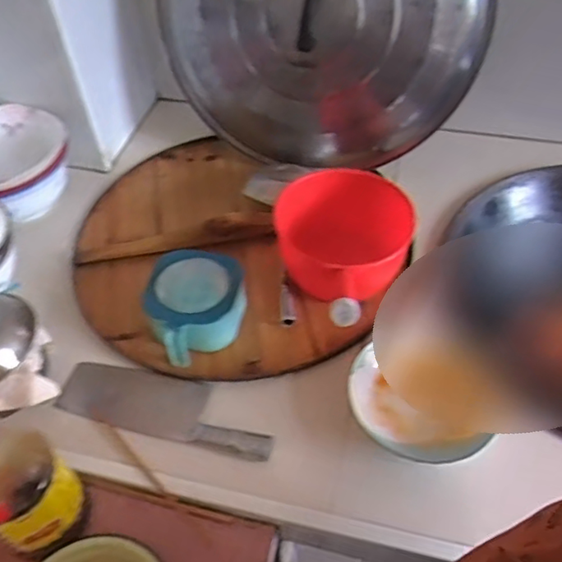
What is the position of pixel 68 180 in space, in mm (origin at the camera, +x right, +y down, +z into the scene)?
(-368, -174, 1017)

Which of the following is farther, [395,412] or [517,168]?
[517,168]

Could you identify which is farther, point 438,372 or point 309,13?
point 309,13

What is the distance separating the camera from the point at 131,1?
1.063m

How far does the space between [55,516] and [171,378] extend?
0.216 metres

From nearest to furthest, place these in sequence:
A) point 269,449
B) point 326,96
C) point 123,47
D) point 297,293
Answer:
point 269,449 → point 297,293 → point 326,96 → point 123,47

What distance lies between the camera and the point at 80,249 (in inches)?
36.23

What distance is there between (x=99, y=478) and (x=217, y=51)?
65.6cm

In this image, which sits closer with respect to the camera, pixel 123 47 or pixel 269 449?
pixel 269 449

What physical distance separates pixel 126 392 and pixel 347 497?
1.028 ft

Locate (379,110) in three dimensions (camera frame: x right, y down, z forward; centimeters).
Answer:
(16.1, -27.9, 96.1)

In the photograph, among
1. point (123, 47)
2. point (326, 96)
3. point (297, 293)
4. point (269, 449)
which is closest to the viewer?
point (269, 449)

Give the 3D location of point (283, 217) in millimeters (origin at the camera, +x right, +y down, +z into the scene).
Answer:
(3, -93, 857)

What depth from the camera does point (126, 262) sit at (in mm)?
914

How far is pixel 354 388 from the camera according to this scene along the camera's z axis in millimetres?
735

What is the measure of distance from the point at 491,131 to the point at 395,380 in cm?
53.7

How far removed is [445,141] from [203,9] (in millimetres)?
452

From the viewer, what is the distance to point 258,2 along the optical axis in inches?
34.85

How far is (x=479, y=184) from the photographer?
1.017m

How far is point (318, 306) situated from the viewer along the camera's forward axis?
82.6 cm

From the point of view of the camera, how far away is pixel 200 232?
90.2 cm

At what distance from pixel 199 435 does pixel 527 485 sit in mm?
400

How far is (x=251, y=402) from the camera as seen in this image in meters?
0.747
